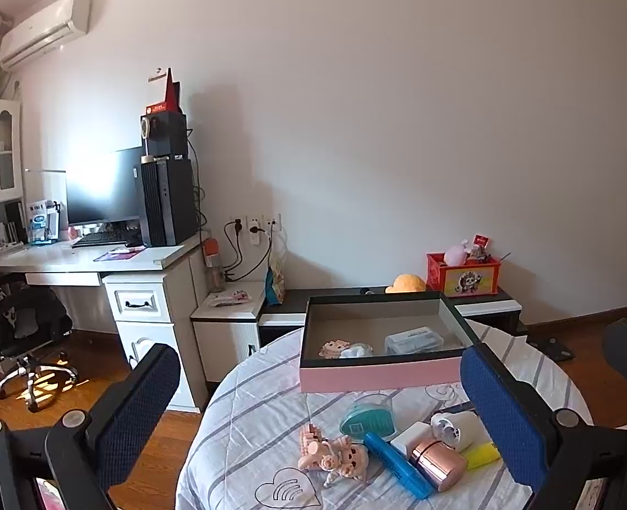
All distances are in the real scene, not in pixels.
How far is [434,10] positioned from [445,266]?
133.0cm

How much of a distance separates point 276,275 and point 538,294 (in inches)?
59.76

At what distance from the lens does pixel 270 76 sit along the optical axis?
4.859 ft

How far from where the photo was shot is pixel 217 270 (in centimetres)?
160.7

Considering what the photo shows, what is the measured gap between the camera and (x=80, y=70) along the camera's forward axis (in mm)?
1475

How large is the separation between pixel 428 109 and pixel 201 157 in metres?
1.15

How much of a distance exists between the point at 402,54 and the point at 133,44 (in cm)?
147.1

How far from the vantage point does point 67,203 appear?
1501mm

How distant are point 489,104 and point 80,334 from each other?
115.46 inches

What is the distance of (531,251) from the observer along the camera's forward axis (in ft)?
5.34

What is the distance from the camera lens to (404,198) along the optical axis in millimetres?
1598

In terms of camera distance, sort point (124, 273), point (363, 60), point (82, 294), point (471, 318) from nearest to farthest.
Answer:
point (124, 273)
point (471, 318)
point (363, 60)
point (82, 294)

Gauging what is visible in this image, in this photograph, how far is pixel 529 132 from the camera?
1476mm

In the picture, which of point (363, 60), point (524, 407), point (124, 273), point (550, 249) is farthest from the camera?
point (550, 249)

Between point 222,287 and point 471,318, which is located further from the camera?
point 222,287

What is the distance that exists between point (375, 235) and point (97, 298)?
5.789ft

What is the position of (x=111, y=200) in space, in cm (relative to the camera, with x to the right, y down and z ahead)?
(-103.0, -27.1, 149.4)

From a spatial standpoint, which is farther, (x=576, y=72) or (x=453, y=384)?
(x=576, y=72)

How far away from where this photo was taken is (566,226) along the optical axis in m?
1.58

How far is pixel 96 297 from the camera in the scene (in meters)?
1.87

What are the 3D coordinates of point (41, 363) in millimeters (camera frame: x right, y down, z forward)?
(-1600, 646, 1441)

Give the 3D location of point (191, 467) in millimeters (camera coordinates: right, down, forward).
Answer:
(-153, 266, 344)

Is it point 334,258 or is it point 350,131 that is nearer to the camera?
point 350,131
